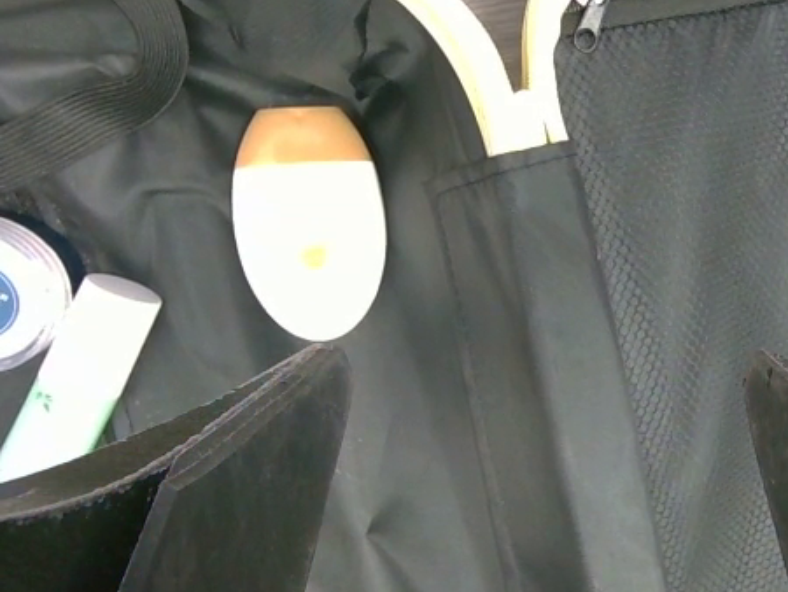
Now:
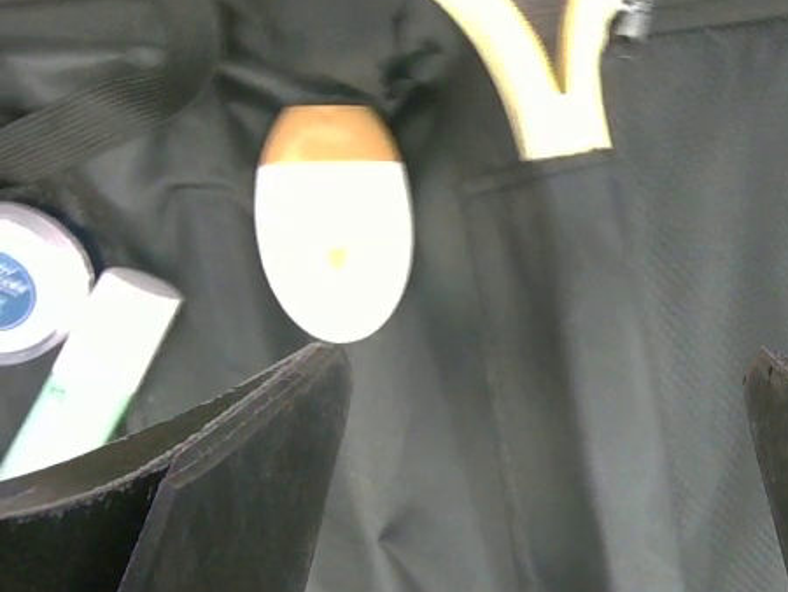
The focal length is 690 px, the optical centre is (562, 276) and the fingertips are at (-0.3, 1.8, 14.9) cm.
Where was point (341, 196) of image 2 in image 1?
[315, 197]
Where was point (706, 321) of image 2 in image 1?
[676, 310]
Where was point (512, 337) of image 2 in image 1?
[485, 331]
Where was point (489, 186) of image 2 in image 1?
[457, 182]
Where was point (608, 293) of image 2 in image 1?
[575, 285]
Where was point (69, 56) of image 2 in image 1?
[38, 67]
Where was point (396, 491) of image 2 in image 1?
[381, 485]
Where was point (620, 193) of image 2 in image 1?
[584, 185]
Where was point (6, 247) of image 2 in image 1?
out of view
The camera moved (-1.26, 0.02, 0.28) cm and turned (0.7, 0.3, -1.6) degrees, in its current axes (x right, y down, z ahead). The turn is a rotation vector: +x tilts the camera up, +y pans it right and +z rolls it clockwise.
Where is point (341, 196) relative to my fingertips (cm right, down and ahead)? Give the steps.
Same point in image 1: (315, 197)
Lens distortion: small
Corrected for the turn = (315, 197) rotated by (-0.7, -0.3, 1.6) degrees = (313, 198)
Shift in x = 313 - 341 = -28 px
Pixels from centre = 313 - 562 = -249 px
Depth = (focal length * move right - pixels from centre * move ahead) / shift = (690 * (-1.26) - (-249) * 0.28) / (-28) = (-869.4 - (-69.72)) / (-28) = -799.68 / (-28) = 28.6 cm
Right of the camera = (x - centre x) * depth / focal length = (341 - 562) * 28.6 / 690 = -9.2 cm
Down from the camera = (y - centre y) * depth / focal length = (196 - 276) * 28.6 / 690 = -3.3 cm
From the fingertips = (right, down, depth) - fingertips = (-9.2, -3.3, 28.6) - (-0.3, 1.8, 14.9) = (-8.9, -5.1, 13.7) cm
Would the fingertips close on that exact spot? no
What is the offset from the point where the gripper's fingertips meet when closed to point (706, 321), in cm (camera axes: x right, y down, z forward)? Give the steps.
Same point in image 1: (676, 310)
Lens distortion: small
Corrected for the turn = (676, 310) rotated by (-0.7, -0.3, 1.6) degrees = (671, 322)
Shift in x = 671 - 706 = -35 px
Pixels from centre = 671 - 562 = 109 px
Depth = (focal length * move right - pixels from centre * move ahead) / shift = (690 * (-1.26) - 109 * 0.28) / (-35) = (-869.4 - 30.52) / (-35) = -899.92 / (-35) = 25.7 cm
Right of the camera = (x - centre x) * depth / focal length = (706 - 562) * 25.7 / 690 = 5.4 cm
Down from the camera = (y - centre y) * depth / focal length = (321 - 276) * 25.7 / 690 = 1.7 cm
From the fingertips = (right, down, depth) - fingertips = (5.4, 1.7, 25.7) - (-0.3, 1.8, 14.9) = (5.7, -0.1, 10.8) cm
Would the fingertips close on that exact spot? no
